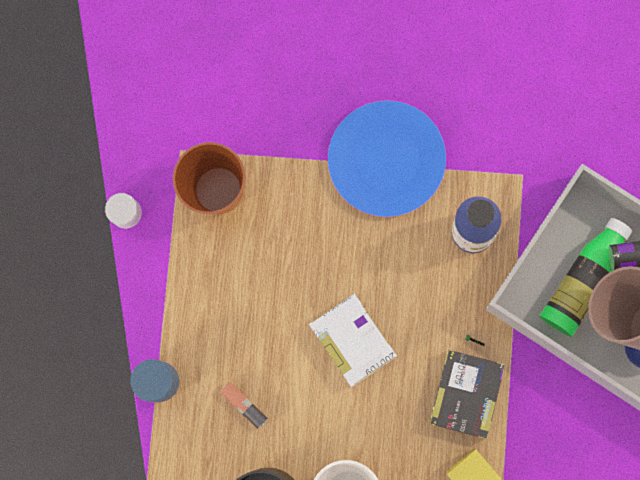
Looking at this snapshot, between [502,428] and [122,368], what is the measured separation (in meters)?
1.05

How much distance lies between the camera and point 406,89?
5.392 ft

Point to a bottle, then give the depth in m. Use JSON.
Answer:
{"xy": [583, 280], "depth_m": 1.549}

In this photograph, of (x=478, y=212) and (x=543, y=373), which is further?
(x=543, y=373)

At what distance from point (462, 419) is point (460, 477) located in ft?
0.23

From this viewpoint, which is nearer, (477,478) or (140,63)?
(477,478)

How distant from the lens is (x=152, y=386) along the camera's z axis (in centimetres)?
155.7

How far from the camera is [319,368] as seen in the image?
1602 mm

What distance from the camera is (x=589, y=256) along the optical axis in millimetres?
1556

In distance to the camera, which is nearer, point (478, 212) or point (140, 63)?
point (478, 212)

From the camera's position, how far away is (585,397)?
1.58 m

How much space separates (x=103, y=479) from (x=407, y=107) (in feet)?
3.68

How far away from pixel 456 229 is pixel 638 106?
0.982ft

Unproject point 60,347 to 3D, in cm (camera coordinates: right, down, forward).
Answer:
(-48.9, 20.2, 245.3)

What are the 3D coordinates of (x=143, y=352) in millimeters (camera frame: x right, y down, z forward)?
(-219, 140, 1617)

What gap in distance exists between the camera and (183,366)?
161.2cm

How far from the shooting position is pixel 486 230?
4.879 feet

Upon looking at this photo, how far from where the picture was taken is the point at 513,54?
1.64 meters
